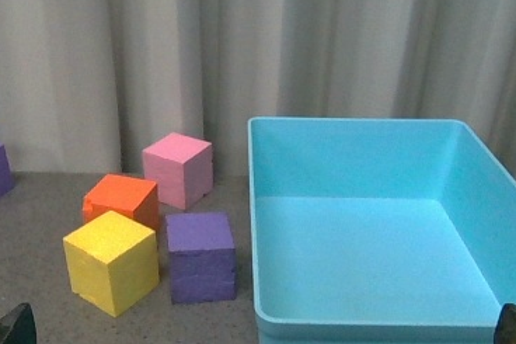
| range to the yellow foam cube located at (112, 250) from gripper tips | 38.7 cm |
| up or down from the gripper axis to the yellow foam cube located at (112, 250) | down |
